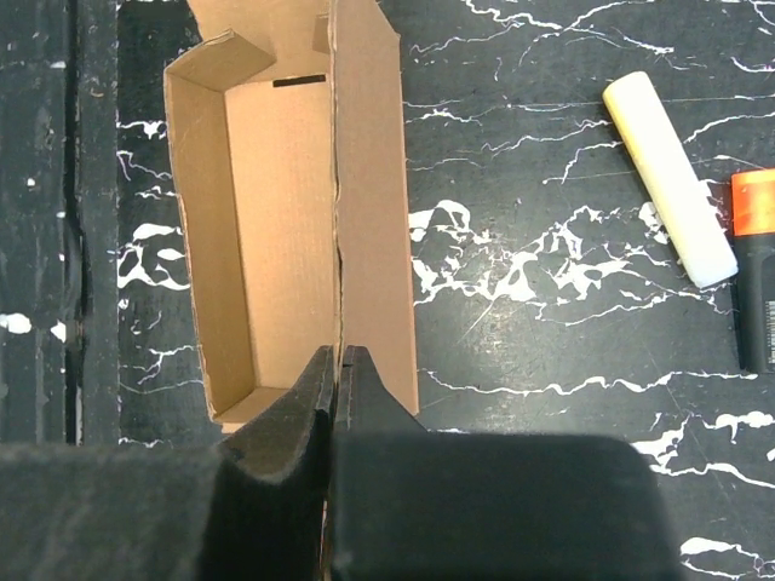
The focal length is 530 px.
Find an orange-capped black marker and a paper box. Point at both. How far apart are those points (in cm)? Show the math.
Orange-capped black marker: pixel (762, 188), depth ~ 26.5 cm
Paper box: pixel (283, 105), depth ~ 28.5 cm
Difference in the image plane ~ 25.2 cm
Depth difference = 28.5 - 26.5 = 2.0 cm
Straight-line distance = sqrt(difference in the image plane**2 + depth difference**2) = sqrt(25.2**2 + 2.0**2) = 25.3 cm
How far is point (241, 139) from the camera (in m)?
0.292
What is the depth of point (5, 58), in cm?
33.7
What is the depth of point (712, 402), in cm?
28.3
